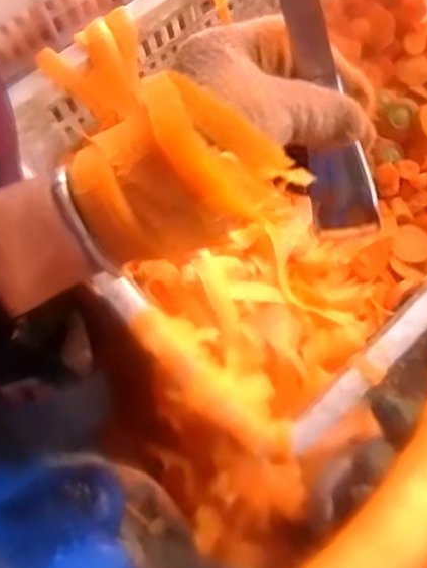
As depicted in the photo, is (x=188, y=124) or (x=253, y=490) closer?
(x=188, y=124)

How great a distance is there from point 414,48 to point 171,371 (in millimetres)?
542

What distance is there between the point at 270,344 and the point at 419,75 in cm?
39.3

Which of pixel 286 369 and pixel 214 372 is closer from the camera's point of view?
pixel 214 372

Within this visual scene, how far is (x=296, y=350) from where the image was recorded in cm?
61.3

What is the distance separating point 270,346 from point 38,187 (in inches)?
13.38

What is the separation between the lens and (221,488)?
68.5 cm

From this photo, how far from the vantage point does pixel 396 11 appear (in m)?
0.769

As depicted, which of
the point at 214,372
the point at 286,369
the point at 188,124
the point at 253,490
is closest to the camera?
the point at 188,124

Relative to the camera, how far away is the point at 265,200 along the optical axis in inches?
11.86

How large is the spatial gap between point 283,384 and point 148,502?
0.190 metres

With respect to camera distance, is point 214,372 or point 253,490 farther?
point 253,490

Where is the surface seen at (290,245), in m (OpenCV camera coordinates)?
(0.076, -0.038, 0.650)

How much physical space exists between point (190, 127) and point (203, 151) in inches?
0.48

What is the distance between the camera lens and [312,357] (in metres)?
0.613

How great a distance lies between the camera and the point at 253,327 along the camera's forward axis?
615 millimetres

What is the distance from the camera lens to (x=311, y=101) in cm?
32.1

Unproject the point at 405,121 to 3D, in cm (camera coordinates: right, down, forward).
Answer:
(21.7, -18.4, 72.3)

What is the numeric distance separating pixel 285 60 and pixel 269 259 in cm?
32.3

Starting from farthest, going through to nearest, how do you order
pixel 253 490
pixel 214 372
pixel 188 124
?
pixel 253 490
pixel 214 372
pixel 188 124

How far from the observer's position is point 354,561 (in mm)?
324

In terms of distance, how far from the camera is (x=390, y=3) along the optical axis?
0.765m

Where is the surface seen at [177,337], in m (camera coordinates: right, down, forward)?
(-0.024, 0.036, 0.501)
